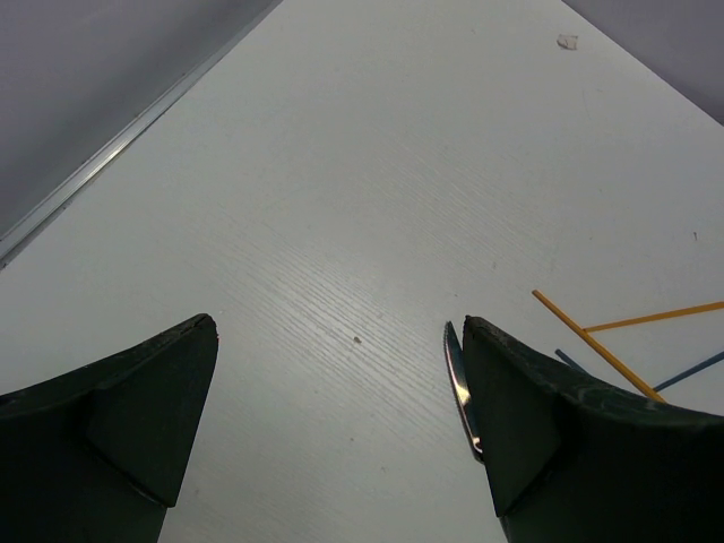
### For this image, determine the depth of point (78,260). (in cm)
34.2 centimeters

### Estimate depth: point (77,242). (in cm)
34.5 centimeters

### How far does the camera sit from point (520,464), in cm?
9.6 centimeters

### Which sits in front relative to the camera, point (511,318) or point (94,417)?
Point (94,417)

### In this picture, how far from the camera is point (215,472), in cm?
32.7 centimeters

### I want to know how far point (103,44) is from the camera. (in cm)
34.4 centimeters

